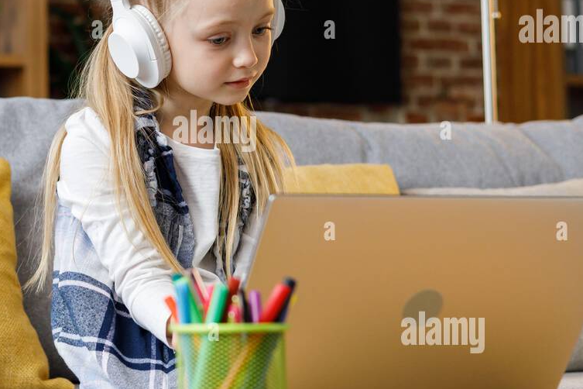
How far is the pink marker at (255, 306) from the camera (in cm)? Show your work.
Edge pixels: (253, 290), (257, 323)
True size across the view ≈ 2.3 cm
Size in pixels = √((257 - 253)² + (323 - 290)²) = 33 px
Focal length ≈ 1230 px
Depth = focal length × true size / size in pixels = 1230 × 2.3 / 33 = 85.7 cm
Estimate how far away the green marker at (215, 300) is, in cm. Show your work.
Edge pixels: (221, 282), (211, 324)
True size across the view ≈ 2.9 cm
Size in pixels = √((221 - 211)² + (324 - 282)²) = 43 px
Depth = focal length × true size / size in pixels = 1230 × 2.9 / 43 = 83.0 cm
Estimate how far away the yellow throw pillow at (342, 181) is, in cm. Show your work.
Edge pixels: (283, 180), (397, 181)
True size across the view ≈ 19.7 cm
Size in pixels = √((397 - 283)² + (181 - 180)²) = 114 px
Depth = focal length × true size / size in pixels = 1230 × 19.7 / 114 = 212.6 cm
